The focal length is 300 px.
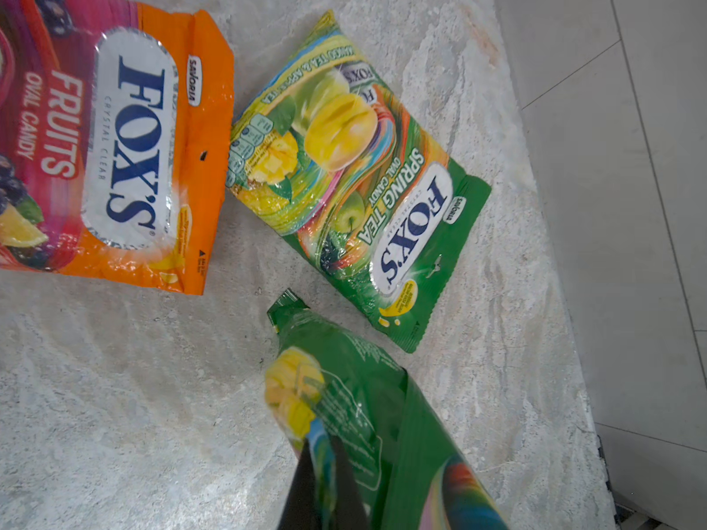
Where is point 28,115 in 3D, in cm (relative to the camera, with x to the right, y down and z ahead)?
(-13.5, -5.9, 11.4)

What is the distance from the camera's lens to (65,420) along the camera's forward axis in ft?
0.414

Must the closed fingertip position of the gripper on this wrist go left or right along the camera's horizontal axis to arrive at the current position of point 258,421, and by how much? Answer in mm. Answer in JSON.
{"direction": "left", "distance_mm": 44}

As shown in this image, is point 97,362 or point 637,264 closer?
point 97,362

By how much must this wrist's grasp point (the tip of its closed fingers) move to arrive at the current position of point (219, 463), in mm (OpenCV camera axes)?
(-62, 45, 60)

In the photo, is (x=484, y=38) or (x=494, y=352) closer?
(x=494, y=352)

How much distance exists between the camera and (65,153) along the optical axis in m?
0.120

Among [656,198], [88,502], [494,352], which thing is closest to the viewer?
[88,502]

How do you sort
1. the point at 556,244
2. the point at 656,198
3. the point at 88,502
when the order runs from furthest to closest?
the point at 556,244, the point at 656,198, the point at 88,502

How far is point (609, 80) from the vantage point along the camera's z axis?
0.299m

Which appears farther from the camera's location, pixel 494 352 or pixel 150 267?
pixel 494 352

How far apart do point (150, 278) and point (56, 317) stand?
54 mm

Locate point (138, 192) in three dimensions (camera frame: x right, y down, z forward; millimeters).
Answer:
(-103, -32, 135)

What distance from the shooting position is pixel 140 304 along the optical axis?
5.78 inches

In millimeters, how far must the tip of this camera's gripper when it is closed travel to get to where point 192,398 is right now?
98

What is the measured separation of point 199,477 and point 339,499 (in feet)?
0.418

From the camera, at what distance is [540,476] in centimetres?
24.1

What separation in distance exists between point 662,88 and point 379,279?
27.9 centimetres

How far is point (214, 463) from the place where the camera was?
14.9 centimetres

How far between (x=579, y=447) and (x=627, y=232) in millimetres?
184

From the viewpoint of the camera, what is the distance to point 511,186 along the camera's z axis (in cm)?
27.4

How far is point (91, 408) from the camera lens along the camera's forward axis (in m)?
0.131

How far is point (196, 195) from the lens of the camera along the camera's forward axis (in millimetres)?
143

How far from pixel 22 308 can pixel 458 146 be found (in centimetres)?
29.5

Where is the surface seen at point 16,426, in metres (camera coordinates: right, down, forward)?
(-0.158, 0.070, 0.118)

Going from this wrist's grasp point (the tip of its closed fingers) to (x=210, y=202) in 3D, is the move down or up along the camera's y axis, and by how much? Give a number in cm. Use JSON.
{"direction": "up", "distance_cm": 8.5}

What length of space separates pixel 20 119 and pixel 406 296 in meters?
0.205
